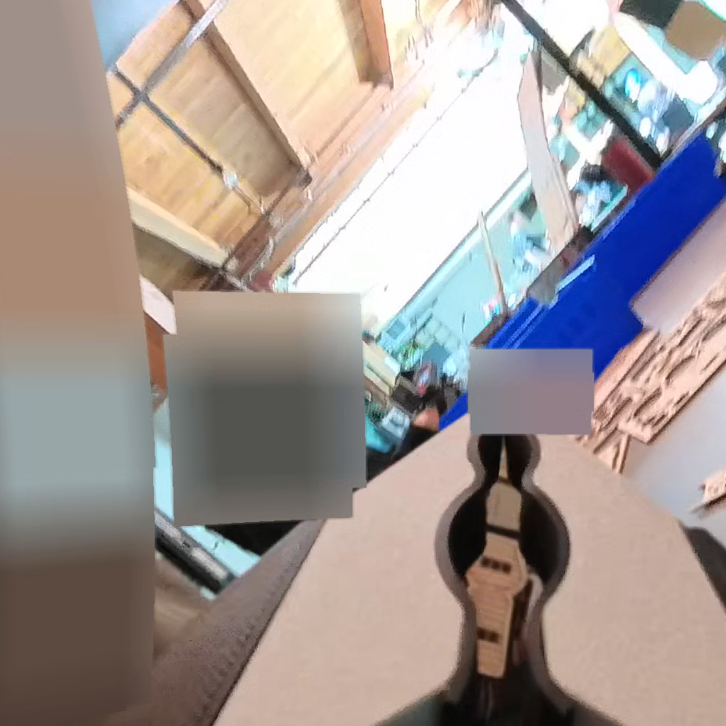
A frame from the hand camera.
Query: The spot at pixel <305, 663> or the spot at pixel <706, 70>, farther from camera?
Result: spot at pixel <706, 70>
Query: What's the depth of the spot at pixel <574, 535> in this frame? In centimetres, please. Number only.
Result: 8.6
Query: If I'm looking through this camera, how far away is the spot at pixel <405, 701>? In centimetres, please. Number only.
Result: 6.4
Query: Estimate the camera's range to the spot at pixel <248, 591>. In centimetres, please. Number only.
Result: 8.4
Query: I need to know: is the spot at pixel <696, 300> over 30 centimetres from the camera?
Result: Yes.
